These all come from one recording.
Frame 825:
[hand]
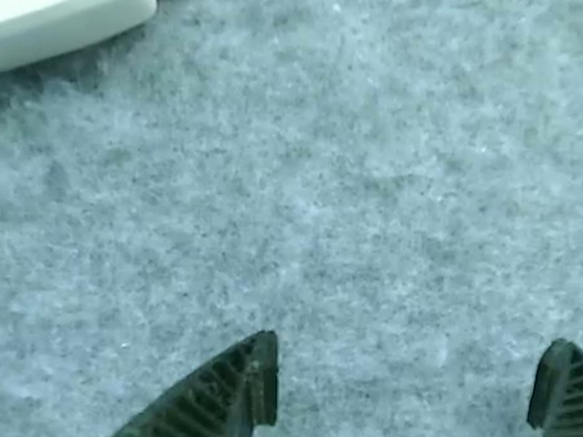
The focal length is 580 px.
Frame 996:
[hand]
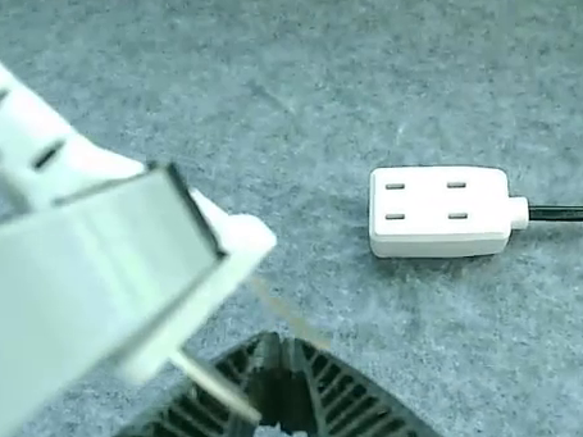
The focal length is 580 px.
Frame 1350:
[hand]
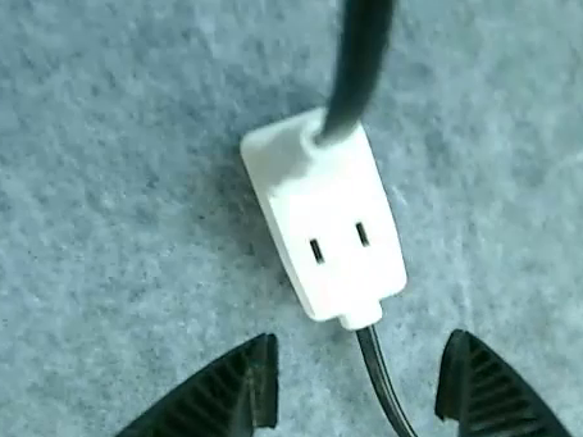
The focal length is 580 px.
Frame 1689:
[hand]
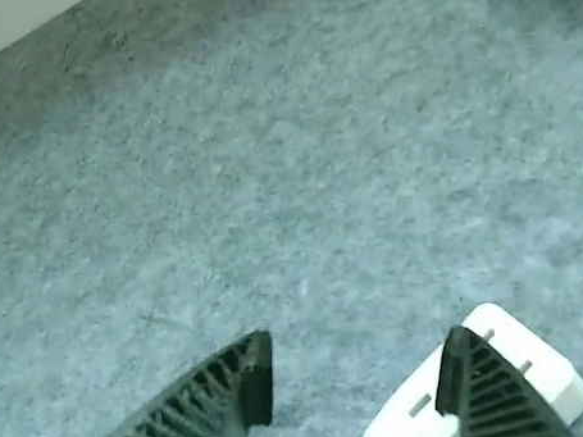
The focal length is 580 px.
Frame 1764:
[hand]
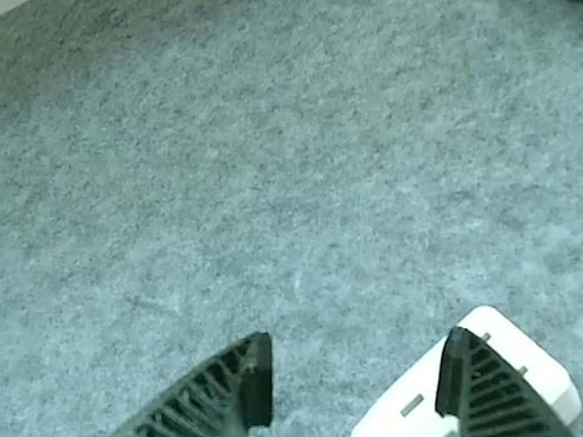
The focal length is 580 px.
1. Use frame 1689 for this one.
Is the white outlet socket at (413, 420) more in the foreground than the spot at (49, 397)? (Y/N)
Y.
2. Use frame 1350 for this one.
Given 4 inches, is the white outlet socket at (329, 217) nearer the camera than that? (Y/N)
N.
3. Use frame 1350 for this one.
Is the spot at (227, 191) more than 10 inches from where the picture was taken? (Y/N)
N.
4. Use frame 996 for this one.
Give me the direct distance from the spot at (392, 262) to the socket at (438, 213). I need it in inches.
Somewhere around 1.1 inches.
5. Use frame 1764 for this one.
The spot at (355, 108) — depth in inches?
The depth is 8.6 inches.
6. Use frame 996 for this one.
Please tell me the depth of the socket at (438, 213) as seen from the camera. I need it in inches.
That's 7.9 inches.
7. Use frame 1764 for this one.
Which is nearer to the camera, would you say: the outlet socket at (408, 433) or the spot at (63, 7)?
The outlet socket at (408, 433), I think.
